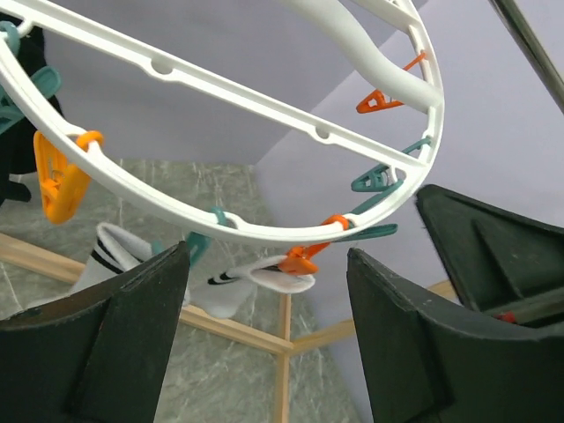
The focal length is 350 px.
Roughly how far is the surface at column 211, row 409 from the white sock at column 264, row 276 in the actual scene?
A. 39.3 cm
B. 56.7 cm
A. 39.3 cm
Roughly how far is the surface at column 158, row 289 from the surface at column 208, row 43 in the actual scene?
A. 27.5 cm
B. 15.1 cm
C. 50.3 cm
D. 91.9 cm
C. 50.3 cm
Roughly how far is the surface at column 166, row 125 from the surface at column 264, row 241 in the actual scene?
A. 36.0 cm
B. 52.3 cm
B. 52.3 cm
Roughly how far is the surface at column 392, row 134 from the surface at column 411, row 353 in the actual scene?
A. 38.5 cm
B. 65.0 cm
B. 65.0 cm
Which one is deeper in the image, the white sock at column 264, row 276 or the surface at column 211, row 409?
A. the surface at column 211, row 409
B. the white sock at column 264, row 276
A. the surface at column 211, row 409
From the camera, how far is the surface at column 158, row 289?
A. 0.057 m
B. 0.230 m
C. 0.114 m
C. 0.114 m
